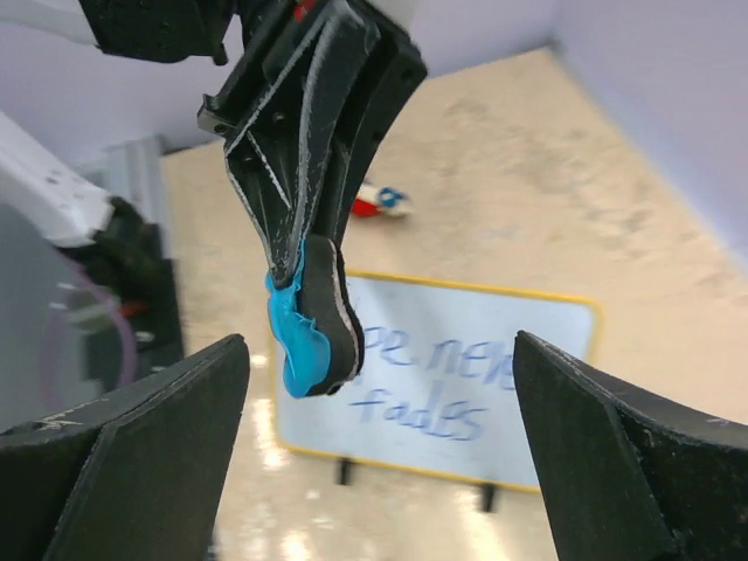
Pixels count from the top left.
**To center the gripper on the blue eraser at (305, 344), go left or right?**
left

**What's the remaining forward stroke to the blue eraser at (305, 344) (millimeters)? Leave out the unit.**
20

